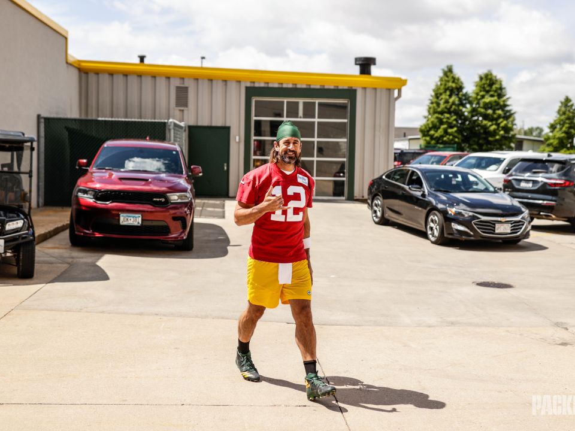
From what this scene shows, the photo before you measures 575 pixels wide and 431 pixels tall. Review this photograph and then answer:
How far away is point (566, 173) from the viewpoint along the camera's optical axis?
16.0 meters

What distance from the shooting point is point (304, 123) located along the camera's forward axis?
78.1ft

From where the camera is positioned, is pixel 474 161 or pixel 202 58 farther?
pixel 202 58

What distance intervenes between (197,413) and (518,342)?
3444 mm

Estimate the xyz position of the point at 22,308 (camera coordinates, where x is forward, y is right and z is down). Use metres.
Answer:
(7.12, -2.67, 0.94)

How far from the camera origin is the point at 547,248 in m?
13.6

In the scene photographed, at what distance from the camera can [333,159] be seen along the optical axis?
23906 millimetres

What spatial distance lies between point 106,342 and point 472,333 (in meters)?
3.44

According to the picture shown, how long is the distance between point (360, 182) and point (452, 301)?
15.5 metres

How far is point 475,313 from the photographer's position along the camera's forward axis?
25.5 ft

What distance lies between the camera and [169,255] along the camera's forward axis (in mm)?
11094

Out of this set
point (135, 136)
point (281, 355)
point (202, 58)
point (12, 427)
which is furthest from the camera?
point (202, 58)

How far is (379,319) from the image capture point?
7324 mm

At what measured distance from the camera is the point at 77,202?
10781 millimetres

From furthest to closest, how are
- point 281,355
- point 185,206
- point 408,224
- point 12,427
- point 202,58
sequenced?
1. point 202,58
2. point 408,224
3. point 185,206
4. point 281,355
5. point 12,427

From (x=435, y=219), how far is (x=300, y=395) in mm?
9158

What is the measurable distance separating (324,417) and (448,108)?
64567 mm

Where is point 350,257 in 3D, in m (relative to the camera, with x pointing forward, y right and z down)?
(11.62, 1.03, 0.69)

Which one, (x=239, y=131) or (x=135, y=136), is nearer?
(x=135, y=136)

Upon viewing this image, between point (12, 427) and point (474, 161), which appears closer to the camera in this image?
point (12, 427)

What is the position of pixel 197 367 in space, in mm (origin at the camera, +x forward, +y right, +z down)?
(5437, -693, 1171)

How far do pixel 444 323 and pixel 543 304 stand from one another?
1.81 meters

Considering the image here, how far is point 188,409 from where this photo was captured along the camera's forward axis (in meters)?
4.55
